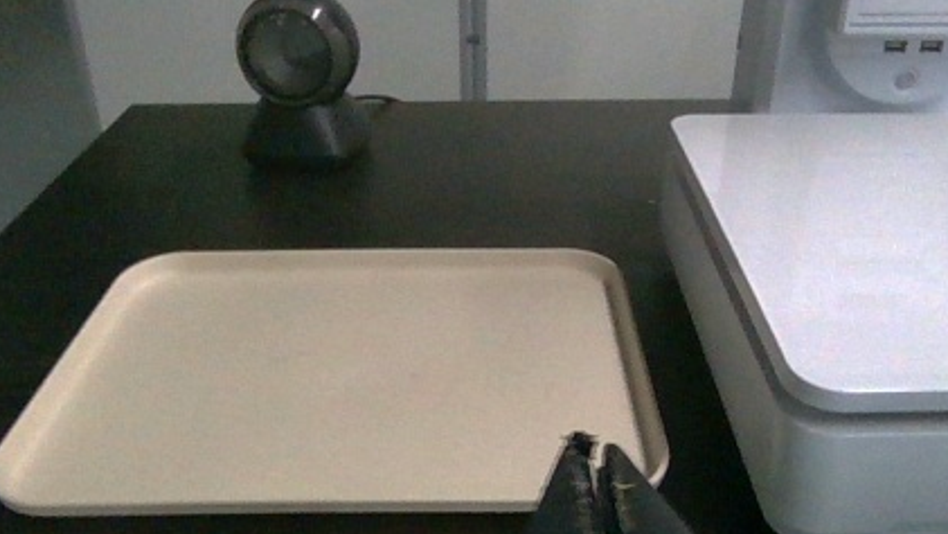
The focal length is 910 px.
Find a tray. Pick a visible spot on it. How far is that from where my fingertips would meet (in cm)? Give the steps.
Where the fingertips would meet: at (589, 491), depth ≈ 10.0 cm
Tray: at (233, 379), depth ≈ 46.9 cm
Forward = object depth − fingertip depth = 46.9 − 10.0 = 36.9 cm
Right of the fingertips ≈ -15.3 cm
Down from the fingertips ≈ 2.5 cm
Straight-line distance = √(forward² + right² + down²) = √(36.9² + (-15.3)² + 2.5²) = 40.0 cm
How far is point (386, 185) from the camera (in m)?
0.685
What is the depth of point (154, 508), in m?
0.384
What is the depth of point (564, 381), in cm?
46.4
